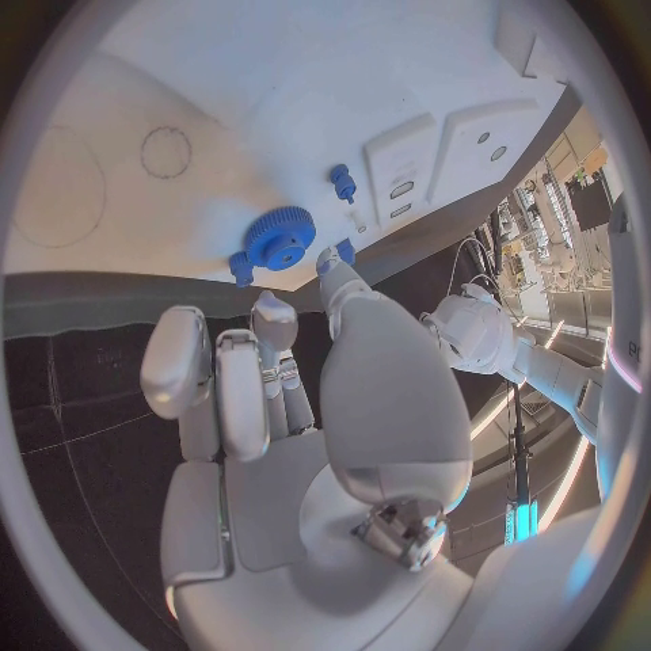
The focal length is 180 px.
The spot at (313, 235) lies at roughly 151 mm from the camera.
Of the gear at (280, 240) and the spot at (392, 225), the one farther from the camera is the spot at (392, 225).
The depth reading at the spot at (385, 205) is 157 mm.
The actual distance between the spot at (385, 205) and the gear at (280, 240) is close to 106 mm.
